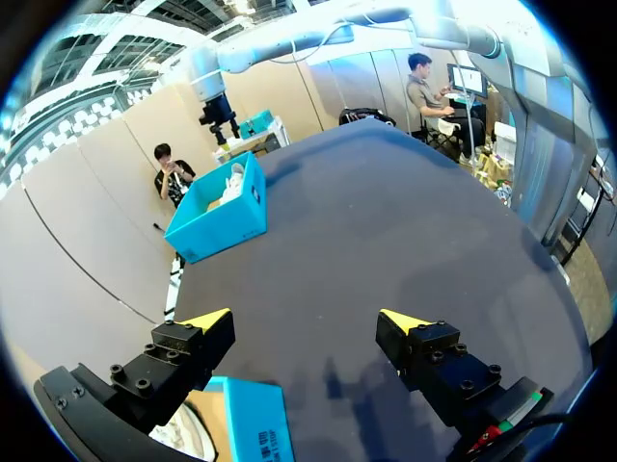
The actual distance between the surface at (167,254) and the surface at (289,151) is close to 183 centimetres.
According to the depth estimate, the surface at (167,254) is 187 centimetres from the camera.
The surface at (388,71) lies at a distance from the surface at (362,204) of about 216 centimetres.
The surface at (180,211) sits 64 centimetres from the camera.
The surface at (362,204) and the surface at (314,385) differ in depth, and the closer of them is the surface at (314,385).
